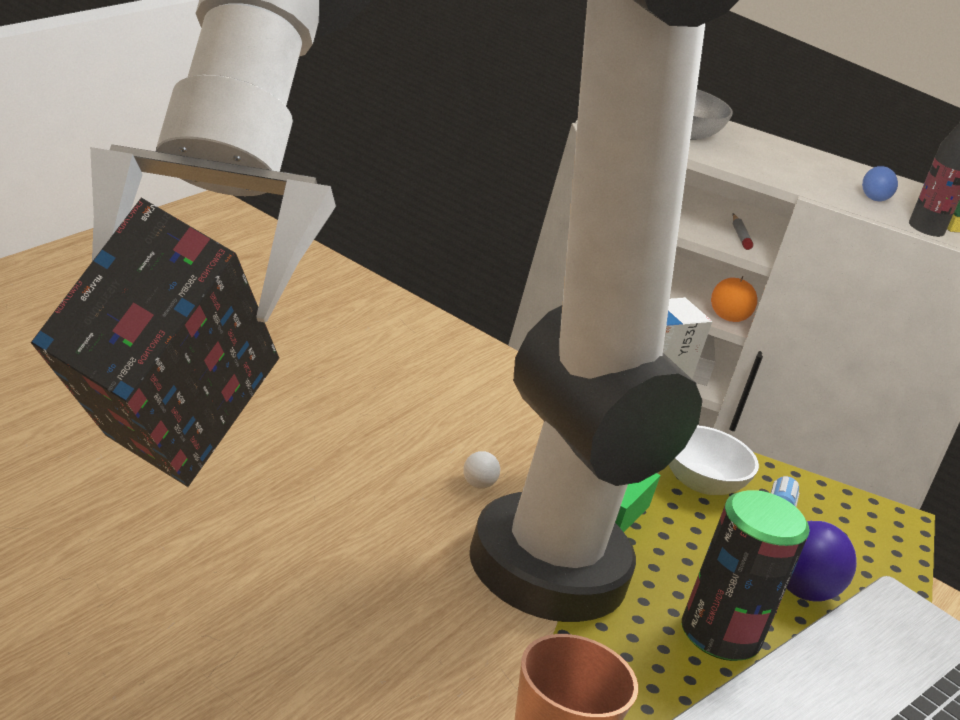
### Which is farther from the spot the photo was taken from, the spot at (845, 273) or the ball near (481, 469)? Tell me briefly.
The spot at (845, 273), by depth.

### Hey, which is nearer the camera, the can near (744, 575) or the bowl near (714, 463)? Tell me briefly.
The can, it seems.

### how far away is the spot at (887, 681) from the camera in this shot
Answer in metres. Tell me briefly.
Around 1.29 meters.

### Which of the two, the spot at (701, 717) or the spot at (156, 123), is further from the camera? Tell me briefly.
My answer is the spot at (156, 123).

